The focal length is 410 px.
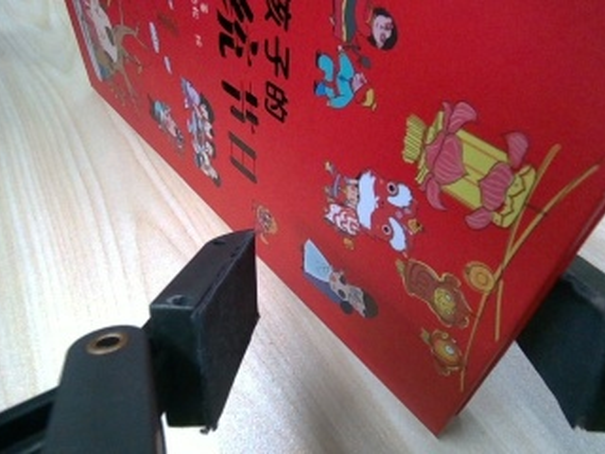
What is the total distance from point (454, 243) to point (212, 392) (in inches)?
1.90

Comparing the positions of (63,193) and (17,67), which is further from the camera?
(17,67)

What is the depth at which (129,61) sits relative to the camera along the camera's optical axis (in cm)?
17.4

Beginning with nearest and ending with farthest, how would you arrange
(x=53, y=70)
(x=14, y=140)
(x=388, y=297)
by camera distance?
(x=388, y=297) → (x=14, y=140) → (x=53, y=70)

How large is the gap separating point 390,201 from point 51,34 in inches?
12.01

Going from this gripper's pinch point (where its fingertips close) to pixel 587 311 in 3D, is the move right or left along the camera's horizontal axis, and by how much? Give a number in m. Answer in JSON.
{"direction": "right", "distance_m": 0.027}

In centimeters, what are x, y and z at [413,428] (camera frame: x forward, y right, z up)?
(11.3, 3.1, -5.7)

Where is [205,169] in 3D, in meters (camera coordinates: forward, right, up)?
(0.158, -0.036, 0.022)

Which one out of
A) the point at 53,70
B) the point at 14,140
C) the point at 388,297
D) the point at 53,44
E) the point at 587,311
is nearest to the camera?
the point at 587,311

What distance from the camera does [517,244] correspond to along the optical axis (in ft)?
0.185

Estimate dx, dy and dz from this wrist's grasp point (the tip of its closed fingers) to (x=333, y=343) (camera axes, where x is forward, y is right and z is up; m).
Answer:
(0.020, -0.009, -0.031)

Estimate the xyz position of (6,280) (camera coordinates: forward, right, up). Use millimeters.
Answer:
(164, -110, -20)

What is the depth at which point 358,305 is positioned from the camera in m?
0.098

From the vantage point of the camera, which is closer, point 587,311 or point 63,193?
point 587,311

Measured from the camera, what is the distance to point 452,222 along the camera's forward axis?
2.53 inches

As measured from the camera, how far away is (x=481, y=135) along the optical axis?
5.4 cm

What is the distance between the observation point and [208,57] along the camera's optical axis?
10.4 cm

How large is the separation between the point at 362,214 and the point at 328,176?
1.1 centimetres

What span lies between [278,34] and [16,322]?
13.9cm

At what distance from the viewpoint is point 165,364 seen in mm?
67

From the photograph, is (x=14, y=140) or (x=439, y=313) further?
(x=14, y=140)

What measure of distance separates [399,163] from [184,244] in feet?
0.377

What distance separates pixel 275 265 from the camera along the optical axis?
0.461 feet

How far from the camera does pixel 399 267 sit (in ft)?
0.261

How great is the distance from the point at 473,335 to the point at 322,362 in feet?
0.218

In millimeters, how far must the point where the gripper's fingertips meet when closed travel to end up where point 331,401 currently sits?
47

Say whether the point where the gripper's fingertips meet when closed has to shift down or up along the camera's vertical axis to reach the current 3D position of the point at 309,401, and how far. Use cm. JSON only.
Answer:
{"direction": "down", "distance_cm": 4.5}
